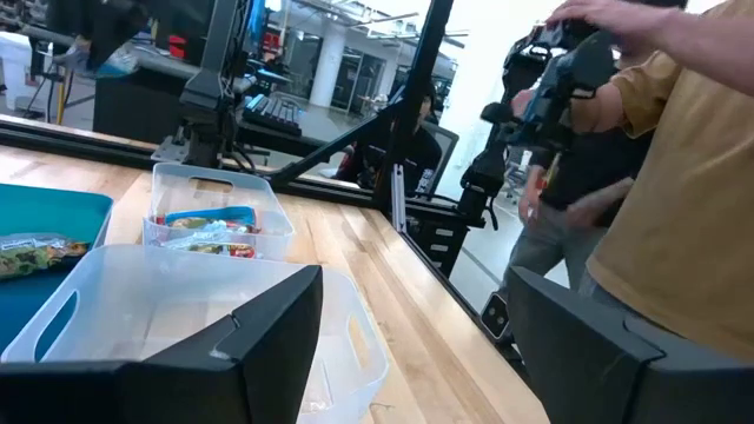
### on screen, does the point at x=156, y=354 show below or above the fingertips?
below

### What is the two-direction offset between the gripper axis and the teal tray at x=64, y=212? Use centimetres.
32.2 centimetres left / 6.8 centimetres down

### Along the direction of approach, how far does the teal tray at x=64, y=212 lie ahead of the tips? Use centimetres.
approx. 25.2 centimetres

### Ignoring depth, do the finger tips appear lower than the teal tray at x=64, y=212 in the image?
yes

